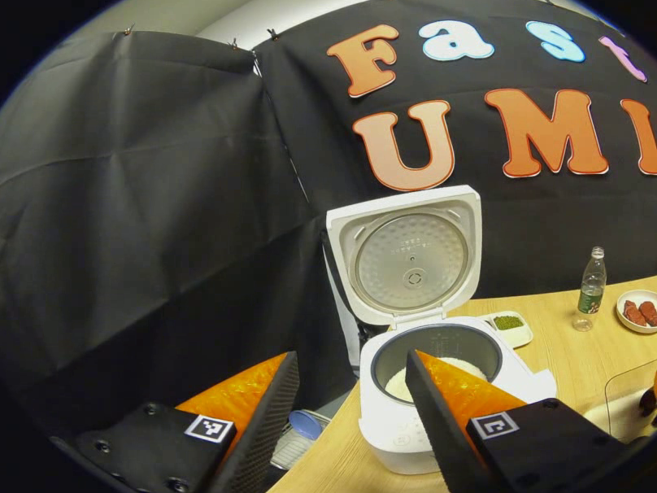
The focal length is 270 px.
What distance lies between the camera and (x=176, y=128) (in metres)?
0.576

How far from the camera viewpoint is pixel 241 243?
2.369 ft

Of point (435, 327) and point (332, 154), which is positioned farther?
point (332, 154)

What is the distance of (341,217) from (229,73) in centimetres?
97.0

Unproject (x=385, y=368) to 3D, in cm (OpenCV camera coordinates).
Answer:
(9.3, 23.3, 38.3)

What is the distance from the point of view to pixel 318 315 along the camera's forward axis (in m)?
1.014

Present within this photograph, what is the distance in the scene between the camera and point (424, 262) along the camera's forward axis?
1.306 ft

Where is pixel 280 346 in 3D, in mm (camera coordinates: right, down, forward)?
(-166, 381, 812)

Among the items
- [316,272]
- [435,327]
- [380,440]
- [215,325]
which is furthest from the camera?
[316,272]

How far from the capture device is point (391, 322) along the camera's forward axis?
1.458 ft

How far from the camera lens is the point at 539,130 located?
1.505 ft

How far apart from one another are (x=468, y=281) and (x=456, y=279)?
0.023m

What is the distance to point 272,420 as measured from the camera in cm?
8.7

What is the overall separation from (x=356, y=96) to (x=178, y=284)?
854mm

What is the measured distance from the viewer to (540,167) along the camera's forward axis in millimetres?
500

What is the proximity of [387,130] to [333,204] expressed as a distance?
0.384m

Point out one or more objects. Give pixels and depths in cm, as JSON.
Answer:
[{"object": "white rice cooker", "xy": [393, 425], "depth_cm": 23.6}]

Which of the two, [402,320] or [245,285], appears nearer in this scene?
[402,320]
